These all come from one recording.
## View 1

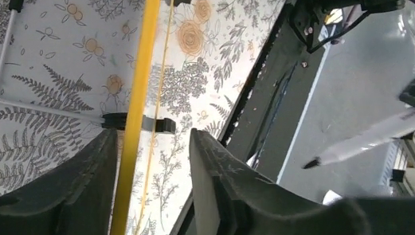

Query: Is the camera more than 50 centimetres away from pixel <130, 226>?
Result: No
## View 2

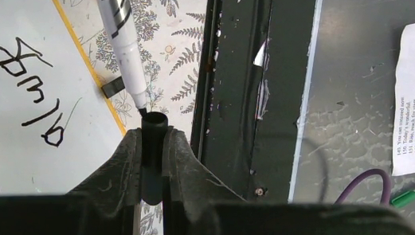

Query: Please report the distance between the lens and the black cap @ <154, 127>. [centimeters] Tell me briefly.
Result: Somewhere near 13 centimetres.
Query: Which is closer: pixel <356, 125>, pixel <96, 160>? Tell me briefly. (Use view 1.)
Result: Pixel <96, 160> is nearer.
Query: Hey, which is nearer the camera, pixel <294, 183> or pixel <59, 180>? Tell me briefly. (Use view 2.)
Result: Pixel <59, 180> is the nearer one.
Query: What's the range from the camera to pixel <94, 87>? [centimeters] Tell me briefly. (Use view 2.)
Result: 32 centimetres from the camera.
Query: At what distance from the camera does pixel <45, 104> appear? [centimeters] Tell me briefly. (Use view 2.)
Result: Approximately 26 centimetres.
